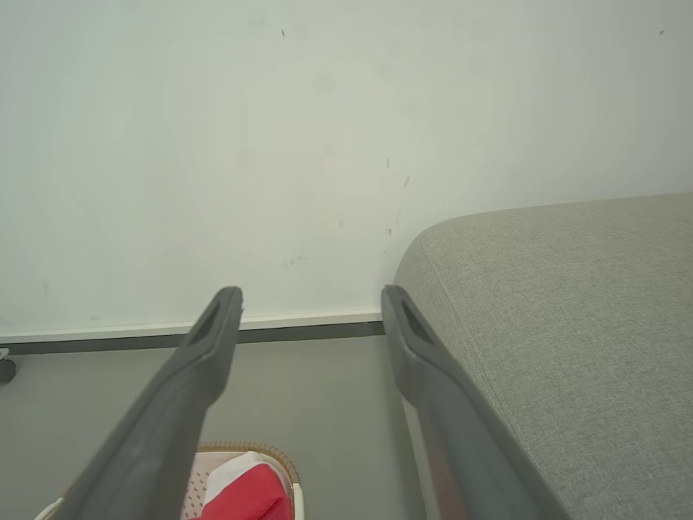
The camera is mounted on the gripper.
Prompt: Distance of the seat at (620, 326) from the lens? Measure in m. Tell me briefly.
Response: 0.269 metres.

Prompt: Distance of the clothing at (247, 491) from the lens? Measure in m. Tell me briefly.
Response: 0.376 metres.

Prompt: Distance of the point at (67, 434) from the lens? Measure in m. Tell me briefly.
Response: 0.597 metres.

Prompt: Distance of the point at (686, 177) from the lens? Measure in m. Tell me briefly.
Response: 0.622 metres.

Prompt: Distance of the point at (539, 74) from the lens? Measure in m. Tell me briefly.
Response: 0.553 metres.

